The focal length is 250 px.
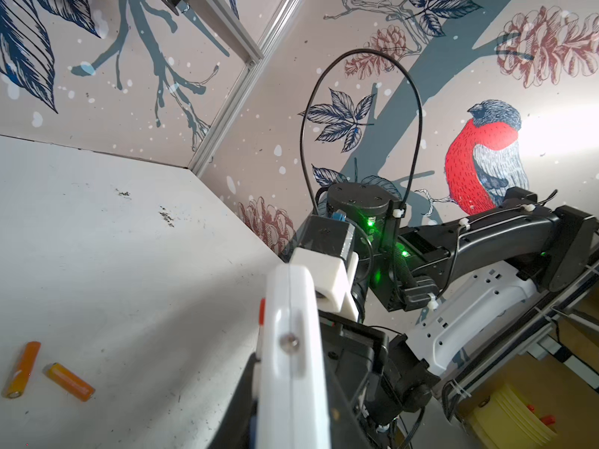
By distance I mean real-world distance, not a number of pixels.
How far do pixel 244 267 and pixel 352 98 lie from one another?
53.7cm

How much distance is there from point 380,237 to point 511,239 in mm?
193

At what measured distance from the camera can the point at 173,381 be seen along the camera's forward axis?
0.955ft

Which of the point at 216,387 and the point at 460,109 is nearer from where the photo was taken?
the point at 216,387

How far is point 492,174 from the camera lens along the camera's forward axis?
25.86 inches

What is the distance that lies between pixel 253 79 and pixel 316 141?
28.9 cm

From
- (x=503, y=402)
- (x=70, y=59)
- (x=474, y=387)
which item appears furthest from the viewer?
(x=474, y=387)

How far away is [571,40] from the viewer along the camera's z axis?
0.59 metres

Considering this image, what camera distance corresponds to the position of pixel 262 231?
85.5 cm

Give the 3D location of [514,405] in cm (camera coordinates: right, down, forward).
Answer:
(49.2, 38.9, 62.1)

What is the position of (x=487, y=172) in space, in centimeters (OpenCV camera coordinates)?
(46.7, -12.3, 65.9)

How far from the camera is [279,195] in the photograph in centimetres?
82.4

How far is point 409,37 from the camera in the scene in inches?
26.63

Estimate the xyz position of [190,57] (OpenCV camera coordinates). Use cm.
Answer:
(-28.6, -40.9, 63.4)

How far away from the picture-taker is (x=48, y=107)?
457mm

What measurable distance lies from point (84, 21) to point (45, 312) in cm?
48.0

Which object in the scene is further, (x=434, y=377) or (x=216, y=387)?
(x=434, y=377)

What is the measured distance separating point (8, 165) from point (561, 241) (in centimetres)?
78.1

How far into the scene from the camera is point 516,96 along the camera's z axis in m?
0.62

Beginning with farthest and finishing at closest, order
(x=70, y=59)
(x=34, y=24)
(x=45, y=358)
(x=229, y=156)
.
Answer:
(x=229, y=156)
(x=70, y=59)
(x=34, y=24)
(x=45, y=358)

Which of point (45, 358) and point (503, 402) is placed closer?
point (45, 358)

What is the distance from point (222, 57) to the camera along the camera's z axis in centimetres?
71.2

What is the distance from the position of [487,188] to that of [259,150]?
2.122 ft
